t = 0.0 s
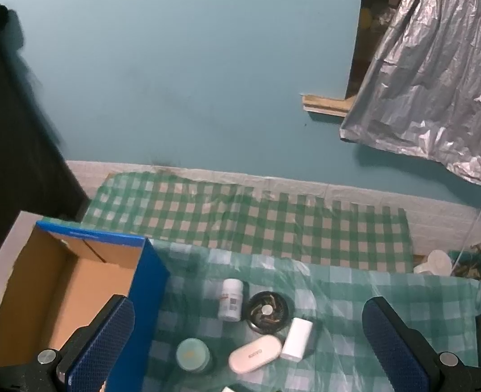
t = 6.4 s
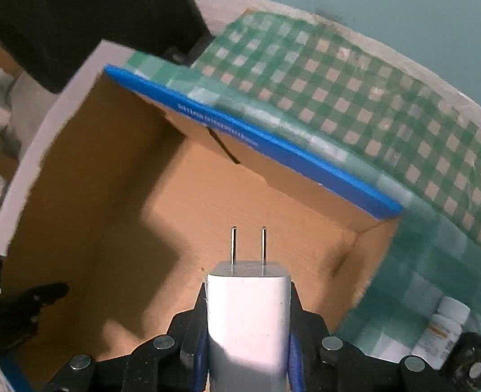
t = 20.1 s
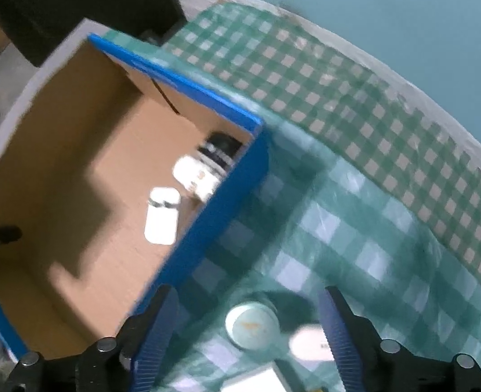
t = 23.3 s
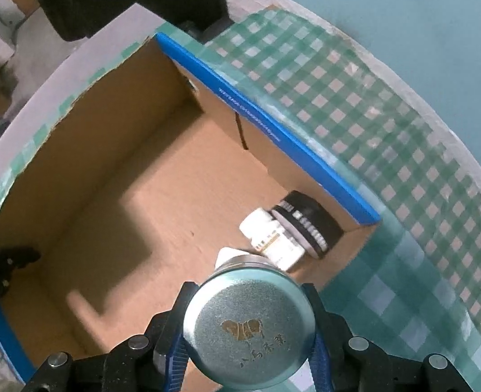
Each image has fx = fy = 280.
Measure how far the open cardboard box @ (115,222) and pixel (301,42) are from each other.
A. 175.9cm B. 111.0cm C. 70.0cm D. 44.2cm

C

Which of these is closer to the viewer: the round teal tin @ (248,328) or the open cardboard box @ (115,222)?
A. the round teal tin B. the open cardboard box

A

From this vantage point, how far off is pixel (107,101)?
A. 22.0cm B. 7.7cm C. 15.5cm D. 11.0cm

A

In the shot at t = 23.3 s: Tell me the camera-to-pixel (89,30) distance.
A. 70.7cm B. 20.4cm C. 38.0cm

A

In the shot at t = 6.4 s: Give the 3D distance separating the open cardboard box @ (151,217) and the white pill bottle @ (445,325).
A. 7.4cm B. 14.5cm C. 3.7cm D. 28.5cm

D

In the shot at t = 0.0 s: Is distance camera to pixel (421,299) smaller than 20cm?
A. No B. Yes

A

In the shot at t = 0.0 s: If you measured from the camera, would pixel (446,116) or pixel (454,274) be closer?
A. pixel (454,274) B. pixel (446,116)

B

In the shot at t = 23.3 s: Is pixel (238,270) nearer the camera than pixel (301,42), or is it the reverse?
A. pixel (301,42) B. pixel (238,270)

B

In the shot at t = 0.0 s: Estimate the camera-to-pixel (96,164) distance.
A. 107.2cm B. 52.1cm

A

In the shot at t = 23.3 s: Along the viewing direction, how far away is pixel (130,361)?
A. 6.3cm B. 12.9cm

A

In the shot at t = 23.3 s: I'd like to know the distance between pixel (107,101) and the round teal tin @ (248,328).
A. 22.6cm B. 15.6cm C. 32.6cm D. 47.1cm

A

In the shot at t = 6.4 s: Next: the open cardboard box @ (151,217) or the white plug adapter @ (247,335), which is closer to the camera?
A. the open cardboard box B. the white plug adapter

B

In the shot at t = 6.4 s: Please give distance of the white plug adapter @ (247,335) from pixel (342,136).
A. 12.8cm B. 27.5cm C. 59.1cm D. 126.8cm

C

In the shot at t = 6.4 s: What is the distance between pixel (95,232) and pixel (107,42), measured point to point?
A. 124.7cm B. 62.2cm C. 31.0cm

C

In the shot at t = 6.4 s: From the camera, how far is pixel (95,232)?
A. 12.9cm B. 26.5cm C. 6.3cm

B

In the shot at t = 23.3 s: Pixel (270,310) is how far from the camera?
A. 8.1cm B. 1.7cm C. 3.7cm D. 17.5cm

A

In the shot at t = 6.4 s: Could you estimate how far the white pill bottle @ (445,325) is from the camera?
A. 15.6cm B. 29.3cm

A

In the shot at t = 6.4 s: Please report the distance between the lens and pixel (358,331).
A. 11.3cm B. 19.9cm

B

